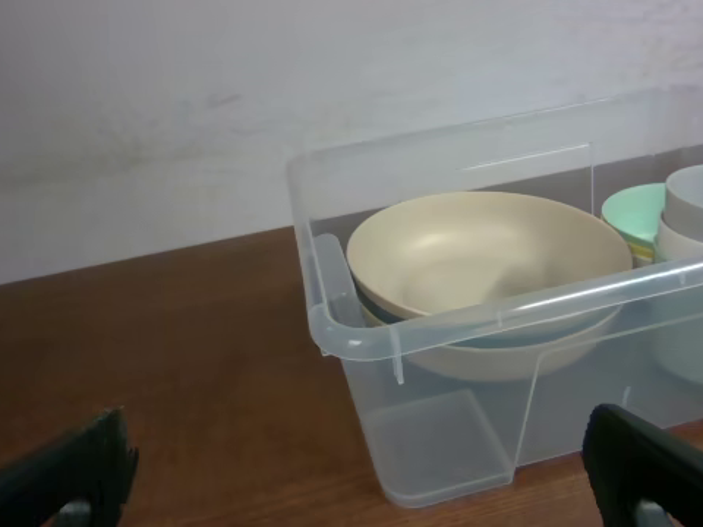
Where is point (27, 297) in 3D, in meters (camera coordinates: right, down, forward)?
(-0.380, 0.040, 0.562)

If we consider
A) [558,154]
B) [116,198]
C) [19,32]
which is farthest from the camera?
[116,198]

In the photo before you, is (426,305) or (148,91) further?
(148,91)

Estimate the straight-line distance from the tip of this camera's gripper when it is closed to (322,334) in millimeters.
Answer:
99

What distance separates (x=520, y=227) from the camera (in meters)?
0.42

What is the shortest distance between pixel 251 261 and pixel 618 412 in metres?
0.50

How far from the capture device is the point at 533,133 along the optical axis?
431 millimetres

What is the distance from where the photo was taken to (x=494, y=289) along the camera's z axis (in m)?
0.39

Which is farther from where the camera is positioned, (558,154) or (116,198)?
(116,198)

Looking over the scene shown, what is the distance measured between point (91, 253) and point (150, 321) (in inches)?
8.13

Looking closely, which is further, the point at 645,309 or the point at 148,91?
the point at 148,91

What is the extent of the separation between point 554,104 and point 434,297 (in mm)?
380

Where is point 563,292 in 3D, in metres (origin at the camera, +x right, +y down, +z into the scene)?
(0.085, 0.011, 0.188)

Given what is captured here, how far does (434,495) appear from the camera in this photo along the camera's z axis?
25.9cm

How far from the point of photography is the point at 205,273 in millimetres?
546

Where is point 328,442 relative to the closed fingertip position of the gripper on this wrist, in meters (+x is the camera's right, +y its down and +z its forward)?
(-0.016, 0.083, 0.214)

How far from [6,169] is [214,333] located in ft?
1.13

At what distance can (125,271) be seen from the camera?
580 millimetres

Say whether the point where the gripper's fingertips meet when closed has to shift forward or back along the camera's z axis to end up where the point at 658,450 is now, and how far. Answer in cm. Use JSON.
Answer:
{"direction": "back", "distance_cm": 2.3}

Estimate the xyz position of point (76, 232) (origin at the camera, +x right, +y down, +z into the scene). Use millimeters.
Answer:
(-342, -39, 599)

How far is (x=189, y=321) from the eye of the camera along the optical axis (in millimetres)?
461

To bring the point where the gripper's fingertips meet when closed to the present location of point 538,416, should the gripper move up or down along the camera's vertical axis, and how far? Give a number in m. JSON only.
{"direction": "down", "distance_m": 0.044}

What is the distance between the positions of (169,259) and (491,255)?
1.270 feet

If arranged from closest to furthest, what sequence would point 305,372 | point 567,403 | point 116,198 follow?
1. point 567,403
2. point 305,372
3. point 116,198

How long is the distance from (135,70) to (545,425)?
53.2 cm

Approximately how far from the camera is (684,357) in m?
0.23

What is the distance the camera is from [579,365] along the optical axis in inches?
8.64
